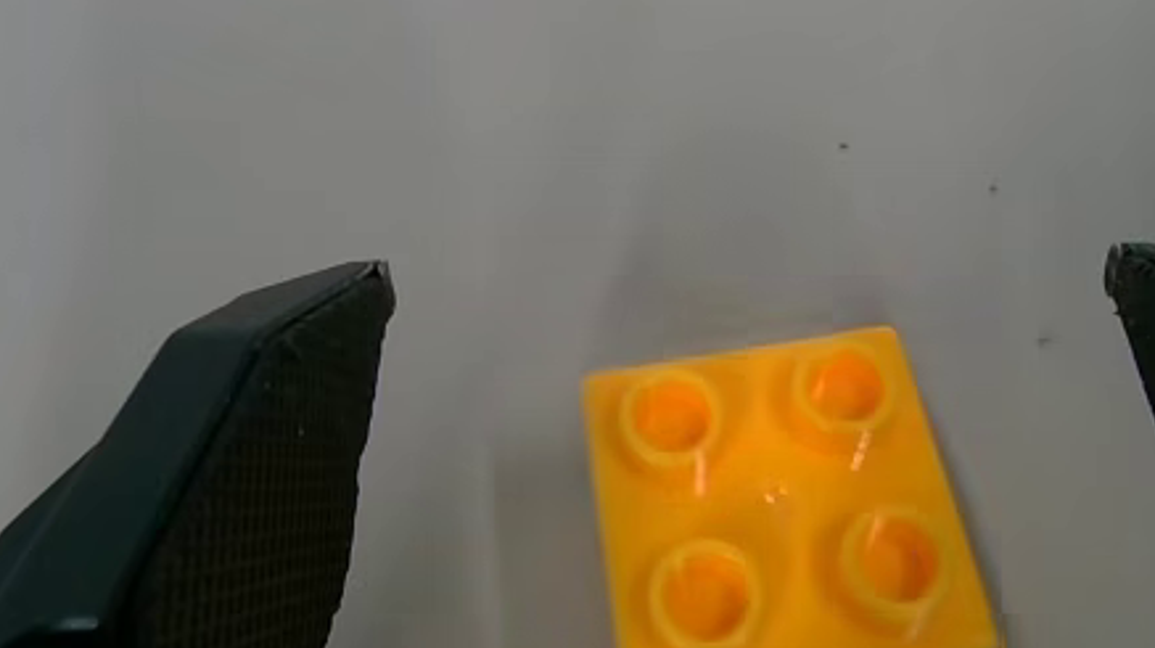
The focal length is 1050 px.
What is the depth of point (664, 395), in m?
0.118
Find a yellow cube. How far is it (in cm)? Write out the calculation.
Pixel: (788, 535)
Endpoints: (604, 577), (961, 516)
Size in the image = √((961 − 604)² + (577 − 516)²) = 362 px
Actual size ≈ 3.9 cm
Depth = focal length × actual size / size in the image = 1050 × 3.9 / 362 = 11.3 cm
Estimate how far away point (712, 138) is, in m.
0.180
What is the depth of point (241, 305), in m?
0.084
